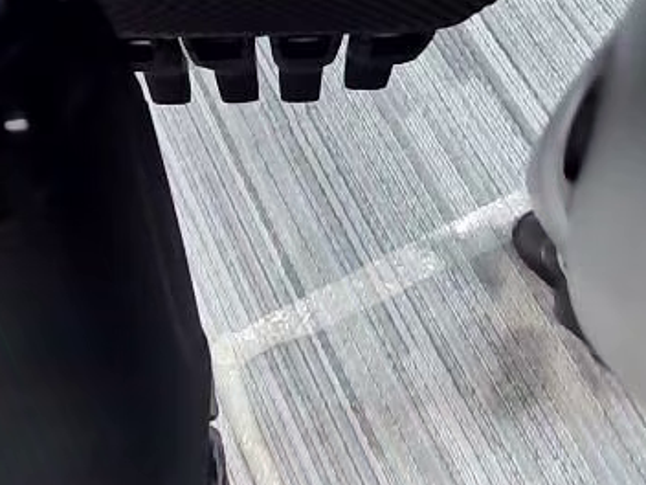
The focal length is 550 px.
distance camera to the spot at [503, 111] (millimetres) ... 564
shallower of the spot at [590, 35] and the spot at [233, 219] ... spot at [590, 35]
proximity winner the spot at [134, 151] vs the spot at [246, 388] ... spot at [134, 151]
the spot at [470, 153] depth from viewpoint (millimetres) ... 572
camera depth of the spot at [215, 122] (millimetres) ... 643
